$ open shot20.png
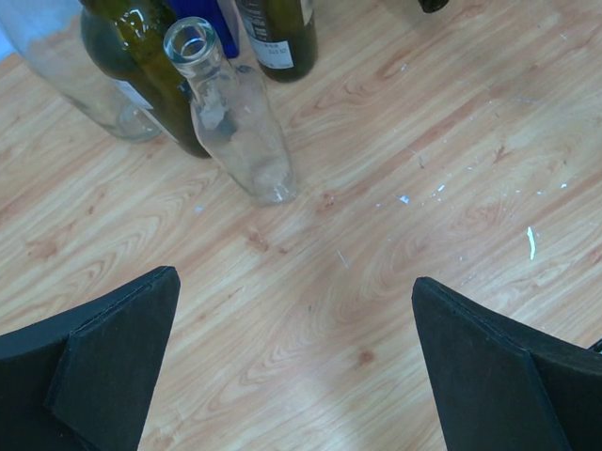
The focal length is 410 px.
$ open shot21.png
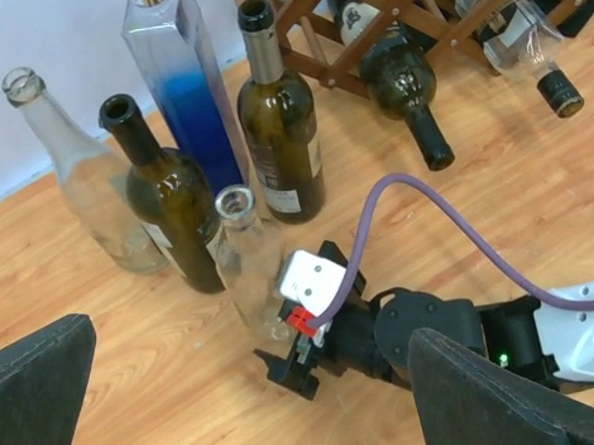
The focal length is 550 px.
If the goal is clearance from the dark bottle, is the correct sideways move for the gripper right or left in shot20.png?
Right

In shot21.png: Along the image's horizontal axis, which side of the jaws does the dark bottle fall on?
Left

